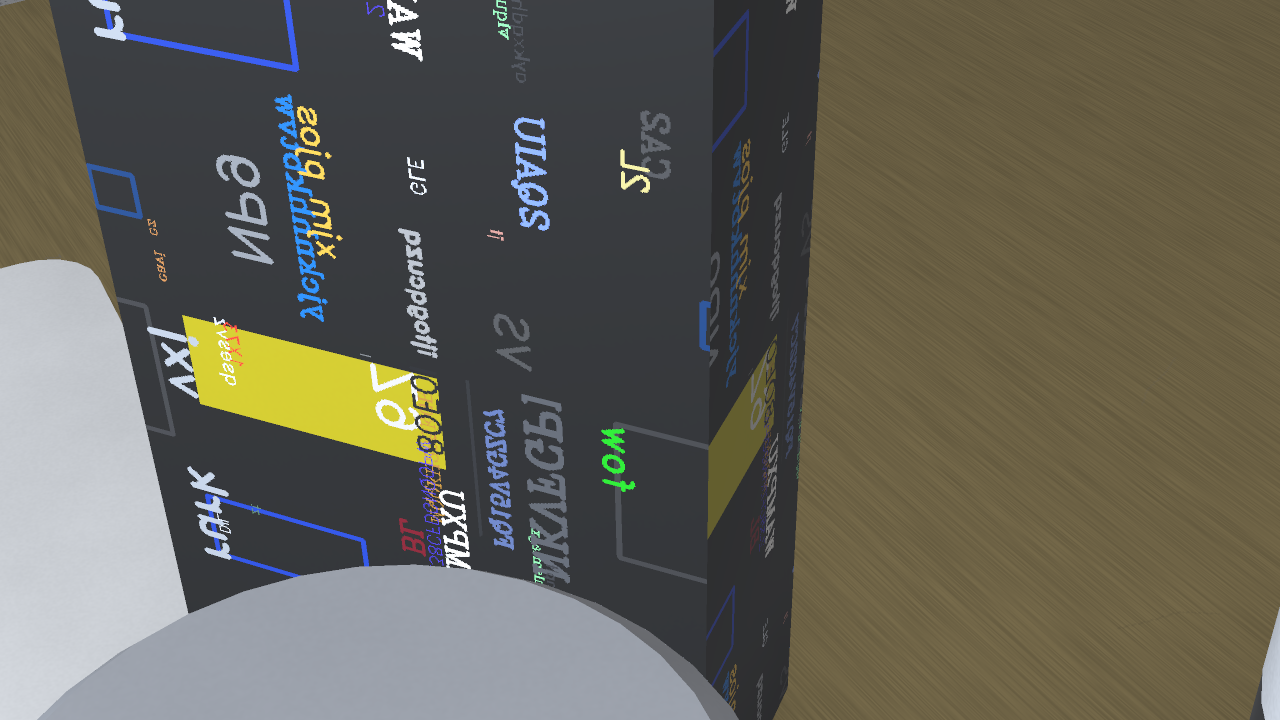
Prompt: The spot at pixel (486,231) or the spot at pixel (1248,239): which one is nearer the camera?
(A) the spot at pixel (1248,239)
(B) the spot at pixel (486,231)
Response: (B)

Prompt: Along the viewing direction, how far away is the spot at pixel (216,391)?
(A) 26.4 cm
(B) 18.1 cm
Response: (A)

Prompt: Please estimate how far the spot at pixel (411,67) lies from the spot at pixel (216,391).
(A) 3.4 cm
(B) 7.2 cm
Response: (B)

Prompt: Estimate how far from the lens the spot at pixel (1093,281) is.
(A) 23.7 cm
(B) 41.6 cm
(C) 13.5 cm
Response: (B)

